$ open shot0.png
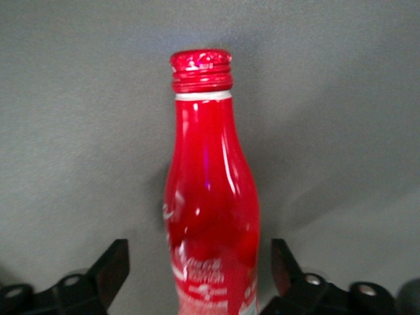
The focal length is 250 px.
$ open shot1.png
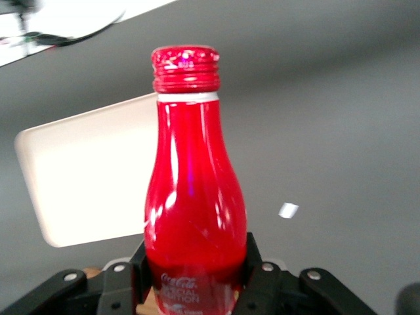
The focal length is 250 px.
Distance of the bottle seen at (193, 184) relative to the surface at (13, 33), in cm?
62.1
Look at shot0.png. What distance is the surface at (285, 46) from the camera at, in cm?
13.3
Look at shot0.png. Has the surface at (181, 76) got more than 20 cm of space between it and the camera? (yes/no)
No
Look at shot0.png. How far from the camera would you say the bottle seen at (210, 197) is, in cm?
12.6
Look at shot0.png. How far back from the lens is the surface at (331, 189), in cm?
15.8
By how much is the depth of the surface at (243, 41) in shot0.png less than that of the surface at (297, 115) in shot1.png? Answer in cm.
30.8
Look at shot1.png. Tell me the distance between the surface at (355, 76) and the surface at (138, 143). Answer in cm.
40.4
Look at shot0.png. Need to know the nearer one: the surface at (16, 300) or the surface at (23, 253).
surface at (16, 300)
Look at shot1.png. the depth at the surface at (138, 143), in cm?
49.0
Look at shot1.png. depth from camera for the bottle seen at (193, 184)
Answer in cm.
10.1
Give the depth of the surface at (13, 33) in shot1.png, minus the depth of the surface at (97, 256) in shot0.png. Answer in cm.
33.5
